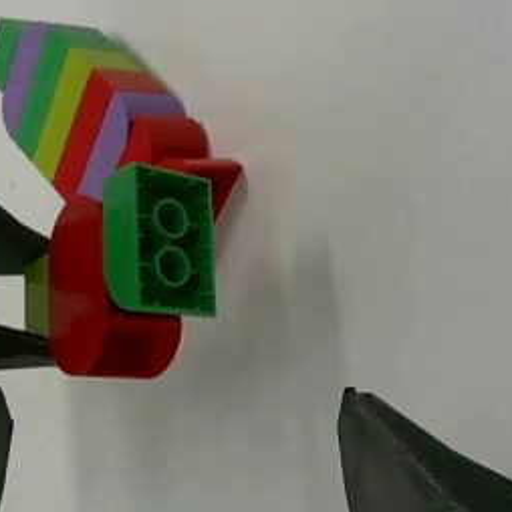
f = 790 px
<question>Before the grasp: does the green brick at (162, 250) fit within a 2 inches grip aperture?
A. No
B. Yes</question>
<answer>B. Yes</answer>
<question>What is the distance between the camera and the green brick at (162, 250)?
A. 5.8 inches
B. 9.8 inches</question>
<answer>B. 9.8 inches</answer>
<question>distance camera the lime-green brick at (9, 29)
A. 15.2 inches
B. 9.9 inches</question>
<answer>A. 15.2 inches</answer>
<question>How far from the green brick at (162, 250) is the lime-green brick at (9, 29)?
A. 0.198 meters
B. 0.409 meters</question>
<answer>A. 0.198 meters</answer>
